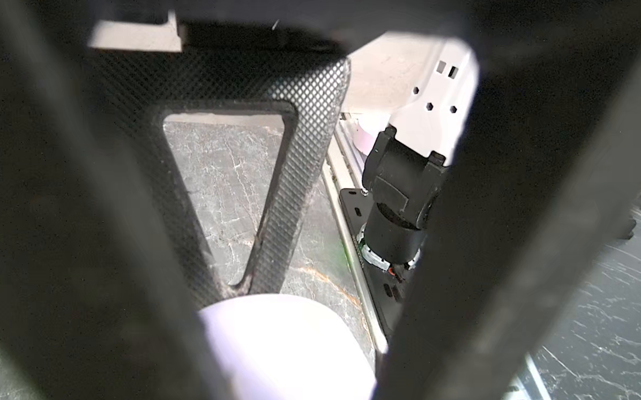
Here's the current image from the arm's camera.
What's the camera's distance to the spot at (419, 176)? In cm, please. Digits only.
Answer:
33.1
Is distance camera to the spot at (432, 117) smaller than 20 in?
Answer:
yep
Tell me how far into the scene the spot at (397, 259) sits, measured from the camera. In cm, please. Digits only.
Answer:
40.7
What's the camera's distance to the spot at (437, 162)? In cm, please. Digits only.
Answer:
32.1
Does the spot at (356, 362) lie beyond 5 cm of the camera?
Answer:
yep
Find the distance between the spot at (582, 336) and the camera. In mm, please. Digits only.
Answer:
413
